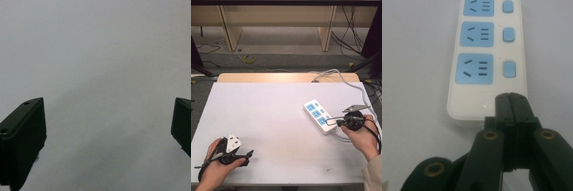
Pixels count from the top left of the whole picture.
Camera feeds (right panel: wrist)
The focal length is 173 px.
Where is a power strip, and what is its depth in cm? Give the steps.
Pixel: (486, 59)
Edge pixels: (452, 63), (524, 63)
Size in the image = 524 - 452 = 72 px
Actual size ≈ 7.0 cm
Distance = focal length · actual size / size in the image = 173 · 7.0 / 72 = 16.8 cm
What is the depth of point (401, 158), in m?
0.157
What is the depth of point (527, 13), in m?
0.234
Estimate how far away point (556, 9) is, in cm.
24.0
